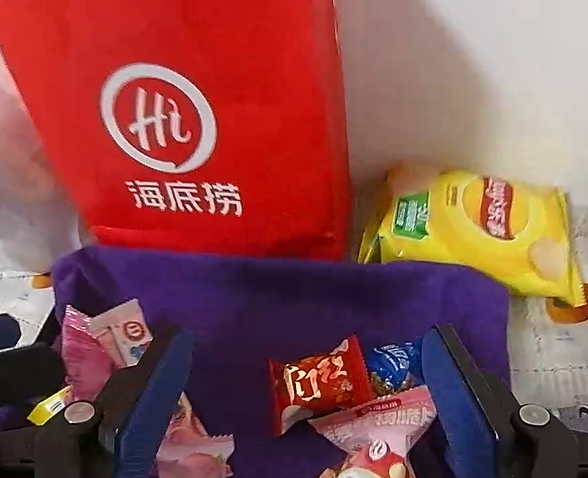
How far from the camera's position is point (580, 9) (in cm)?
23.8

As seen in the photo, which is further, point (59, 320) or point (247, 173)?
point (59, 320)

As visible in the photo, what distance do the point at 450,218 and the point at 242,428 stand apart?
8.63 inches

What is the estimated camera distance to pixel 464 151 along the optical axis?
35.8 centimetres

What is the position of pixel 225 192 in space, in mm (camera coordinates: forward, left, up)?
(291, 47, 32)

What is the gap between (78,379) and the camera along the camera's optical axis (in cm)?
22.5

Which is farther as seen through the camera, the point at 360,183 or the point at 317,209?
the point at 360,183

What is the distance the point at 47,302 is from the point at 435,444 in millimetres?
357

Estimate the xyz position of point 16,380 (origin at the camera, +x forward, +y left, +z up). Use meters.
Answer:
(0.115, 0.094, -0.049)

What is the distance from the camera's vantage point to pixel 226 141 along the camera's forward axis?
259 millimetres

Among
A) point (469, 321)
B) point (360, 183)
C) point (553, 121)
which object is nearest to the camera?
point (469, 321)

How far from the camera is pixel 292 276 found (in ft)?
1.042

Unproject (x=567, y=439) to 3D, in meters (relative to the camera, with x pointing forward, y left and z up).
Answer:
(0.061, -0.051, -0.039)

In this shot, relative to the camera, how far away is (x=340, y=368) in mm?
259

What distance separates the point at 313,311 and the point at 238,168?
12.0 centimetres

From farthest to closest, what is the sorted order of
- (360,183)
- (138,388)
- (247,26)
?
1. (360,183)
2. (247,26)
3. (138,388)

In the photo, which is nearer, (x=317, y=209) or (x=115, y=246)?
(x=317, y=209)

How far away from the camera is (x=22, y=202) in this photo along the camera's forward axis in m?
0.326

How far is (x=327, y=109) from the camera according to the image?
0.231 m

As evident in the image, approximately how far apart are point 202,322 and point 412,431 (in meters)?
0.188

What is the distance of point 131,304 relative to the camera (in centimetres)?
24.8

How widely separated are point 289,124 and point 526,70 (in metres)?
0.211

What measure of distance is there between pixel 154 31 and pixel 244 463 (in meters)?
0.264
